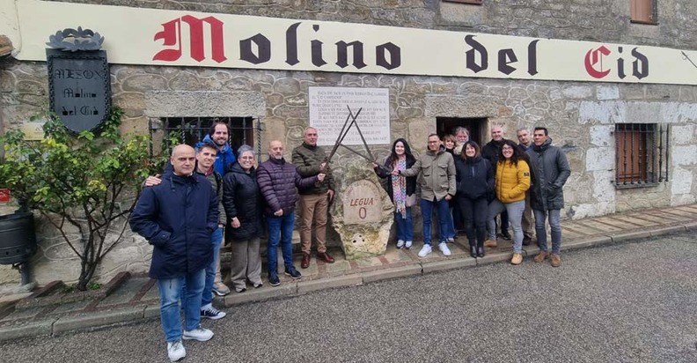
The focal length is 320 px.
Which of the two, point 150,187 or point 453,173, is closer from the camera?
point 150,187

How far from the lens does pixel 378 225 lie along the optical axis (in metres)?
4.26

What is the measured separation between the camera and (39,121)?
12.1 ft

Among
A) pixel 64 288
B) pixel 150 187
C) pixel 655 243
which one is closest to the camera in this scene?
pixel 150 187

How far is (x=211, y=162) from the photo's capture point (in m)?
2.84

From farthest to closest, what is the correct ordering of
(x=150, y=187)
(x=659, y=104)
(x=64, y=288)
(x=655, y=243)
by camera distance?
(x=659, y=104) > (x=655, y=243) > (x=64, y=288) > (x=150, y=187)

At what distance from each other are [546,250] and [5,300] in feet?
20.8

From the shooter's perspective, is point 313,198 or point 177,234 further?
point 313,198

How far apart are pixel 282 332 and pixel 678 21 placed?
919 centimetres

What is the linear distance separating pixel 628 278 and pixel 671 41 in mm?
5784

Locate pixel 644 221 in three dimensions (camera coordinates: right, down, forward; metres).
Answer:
(5.08, 0.69, 5.46)

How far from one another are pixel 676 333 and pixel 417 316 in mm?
2007

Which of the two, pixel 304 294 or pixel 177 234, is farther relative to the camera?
pixel 304 294

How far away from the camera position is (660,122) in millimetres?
6246

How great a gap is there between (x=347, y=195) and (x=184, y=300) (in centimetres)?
220

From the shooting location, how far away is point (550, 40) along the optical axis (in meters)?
5.49

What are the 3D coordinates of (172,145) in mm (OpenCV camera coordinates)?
(-1920, -390, 3479)

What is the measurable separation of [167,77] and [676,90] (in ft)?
30.0

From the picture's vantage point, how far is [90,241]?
3.60m

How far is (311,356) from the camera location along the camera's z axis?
2.39 metres

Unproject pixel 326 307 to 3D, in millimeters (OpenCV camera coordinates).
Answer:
(-212, 1240, 3123)

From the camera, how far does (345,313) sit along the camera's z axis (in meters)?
3.01

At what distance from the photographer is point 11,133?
310cm
